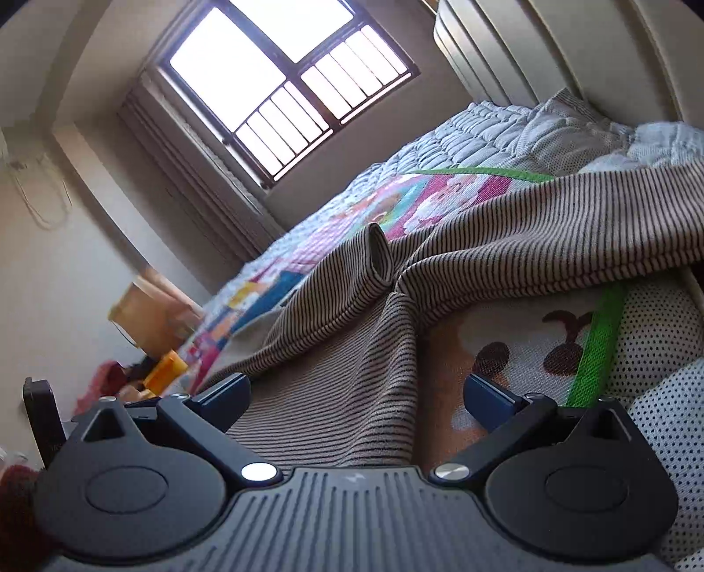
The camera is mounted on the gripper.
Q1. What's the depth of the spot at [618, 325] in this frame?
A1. approx. 10.7cm

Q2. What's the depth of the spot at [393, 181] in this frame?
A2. approx. 62.9cm

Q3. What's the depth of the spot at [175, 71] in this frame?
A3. approx. 185.2cm

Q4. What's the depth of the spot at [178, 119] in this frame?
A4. approx. 192.6cm

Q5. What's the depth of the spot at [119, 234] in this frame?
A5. approx. 169.6cm

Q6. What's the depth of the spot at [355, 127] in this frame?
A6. approx. 189.9cm

